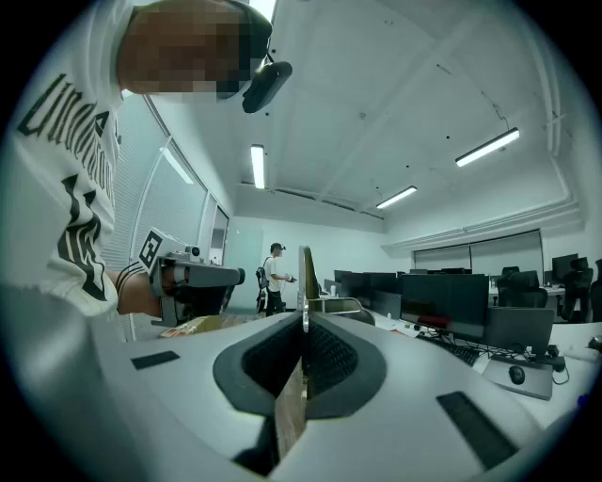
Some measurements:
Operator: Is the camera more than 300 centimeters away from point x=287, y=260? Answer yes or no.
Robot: Yes.
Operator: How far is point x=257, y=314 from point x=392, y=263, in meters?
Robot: 4.607 meters or so.
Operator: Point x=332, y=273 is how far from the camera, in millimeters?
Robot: Its depth is about 3949 millimeters.
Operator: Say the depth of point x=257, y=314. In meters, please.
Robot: Roughly 3.167 meters from the viewpoint.
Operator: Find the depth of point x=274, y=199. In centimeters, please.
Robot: 410.5 centimeters.
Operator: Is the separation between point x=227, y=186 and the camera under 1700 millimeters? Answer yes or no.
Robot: No.
